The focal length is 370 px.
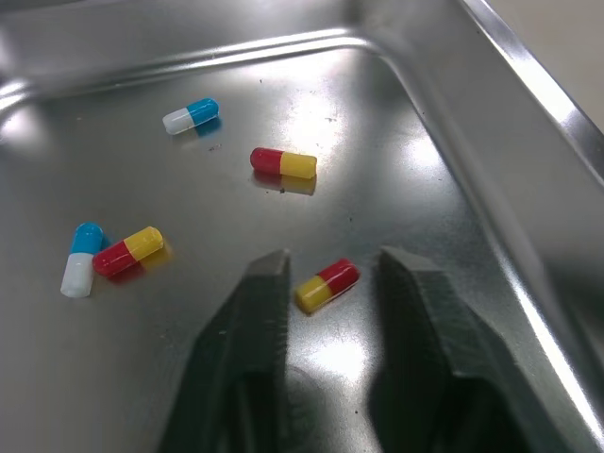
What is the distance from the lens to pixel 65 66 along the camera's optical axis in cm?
14.0

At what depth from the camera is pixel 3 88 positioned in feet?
0.45

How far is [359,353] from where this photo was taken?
91 millimetres

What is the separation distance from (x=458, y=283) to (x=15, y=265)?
124mm

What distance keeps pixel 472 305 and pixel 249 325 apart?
5.9 cm

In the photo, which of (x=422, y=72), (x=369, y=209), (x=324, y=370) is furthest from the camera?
(x=422, y=72)

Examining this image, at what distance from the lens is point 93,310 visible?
3.86 inches

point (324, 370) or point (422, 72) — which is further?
point (422, 72)

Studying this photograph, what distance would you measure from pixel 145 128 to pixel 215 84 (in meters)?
0.03

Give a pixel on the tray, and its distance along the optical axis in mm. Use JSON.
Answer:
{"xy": [528, 237], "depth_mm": 97}

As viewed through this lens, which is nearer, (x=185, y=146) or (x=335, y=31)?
(x=185, y=146)

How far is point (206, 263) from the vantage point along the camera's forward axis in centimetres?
10.4

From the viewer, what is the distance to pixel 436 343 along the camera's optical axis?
0.212ft

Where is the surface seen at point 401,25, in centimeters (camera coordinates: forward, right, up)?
(14.1, 3.8, 8.0)

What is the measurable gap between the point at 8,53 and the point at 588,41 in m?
0.22

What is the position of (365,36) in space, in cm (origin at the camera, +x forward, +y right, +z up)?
(14.8, 2.5, 7.9)

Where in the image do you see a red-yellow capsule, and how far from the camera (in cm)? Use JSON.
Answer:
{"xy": [327, 286], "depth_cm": 9.7}

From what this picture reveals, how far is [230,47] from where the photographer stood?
14.8 cm

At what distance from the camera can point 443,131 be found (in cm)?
12.2
